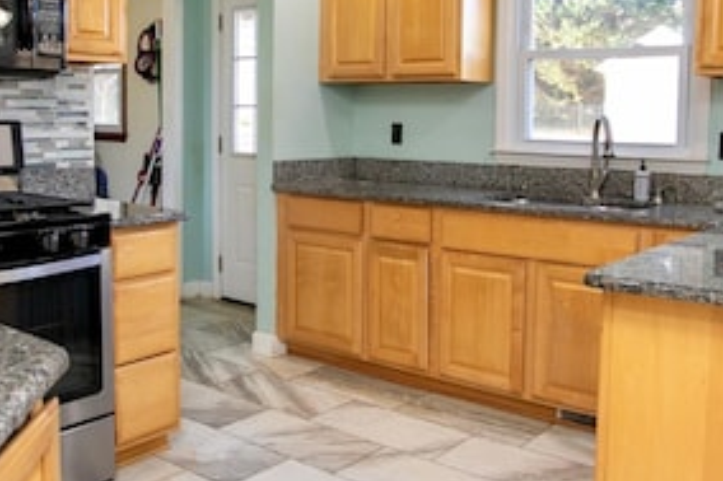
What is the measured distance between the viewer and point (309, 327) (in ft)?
13.5

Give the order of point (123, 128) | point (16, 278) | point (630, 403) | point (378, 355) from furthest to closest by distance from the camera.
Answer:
1. point (123, 128)
2. point (378, 355)
3. point (16, 278)
4. point (630, 403)

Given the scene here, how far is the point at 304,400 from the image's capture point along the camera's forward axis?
3660 millimetres

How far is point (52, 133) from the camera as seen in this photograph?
10.4 feet

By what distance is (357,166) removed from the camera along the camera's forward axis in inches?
178

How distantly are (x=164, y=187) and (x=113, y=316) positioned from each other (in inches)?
109

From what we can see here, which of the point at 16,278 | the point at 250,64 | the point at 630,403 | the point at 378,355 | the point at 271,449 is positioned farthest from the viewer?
the point at 250,64

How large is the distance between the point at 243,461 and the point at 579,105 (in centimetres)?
215

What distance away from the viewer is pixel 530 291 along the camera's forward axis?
11.0 ft

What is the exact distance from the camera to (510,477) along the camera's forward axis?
2.89 m

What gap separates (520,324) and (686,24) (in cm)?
145

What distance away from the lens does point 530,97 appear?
154 inches

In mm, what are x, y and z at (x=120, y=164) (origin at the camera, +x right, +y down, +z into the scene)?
(-1736, -564, 6110)

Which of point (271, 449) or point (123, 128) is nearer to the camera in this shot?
point (271, 449)

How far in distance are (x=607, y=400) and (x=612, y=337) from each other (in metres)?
0.15

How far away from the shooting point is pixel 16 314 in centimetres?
246

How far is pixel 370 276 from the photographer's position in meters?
3.84

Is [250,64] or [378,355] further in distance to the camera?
[250,64]

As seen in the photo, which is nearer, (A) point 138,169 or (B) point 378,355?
(B) point 378,355

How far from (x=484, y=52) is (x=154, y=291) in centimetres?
194

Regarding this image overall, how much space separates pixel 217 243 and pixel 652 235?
10.5ft

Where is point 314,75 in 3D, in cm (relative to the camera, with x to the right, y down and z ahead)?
(-24, -86, 428)

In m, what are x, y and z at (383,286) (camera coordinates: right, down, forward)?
(0.10, 0.20, 3.80)
